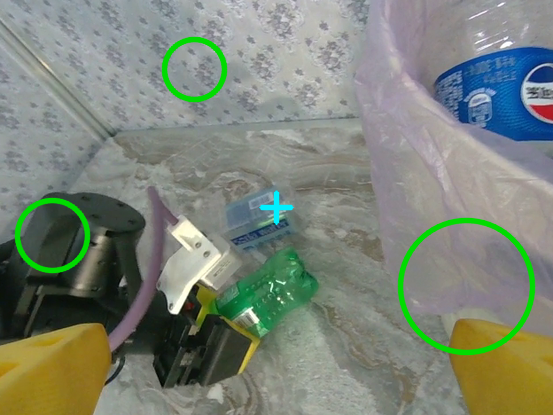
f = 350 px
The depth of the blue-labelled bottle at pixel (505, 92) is 150 mm.
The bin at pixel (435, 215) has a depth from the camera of 109 mm.
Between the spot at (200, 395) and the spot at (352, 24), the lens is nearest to the spot at (200, 395).
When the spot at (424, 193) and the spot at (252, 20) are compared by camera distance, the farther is the spot at (252, 20).
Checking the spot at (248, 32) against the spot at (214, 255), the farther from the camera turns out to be the spot at (248, 32).
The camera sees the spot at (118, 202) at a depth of 277 mm.
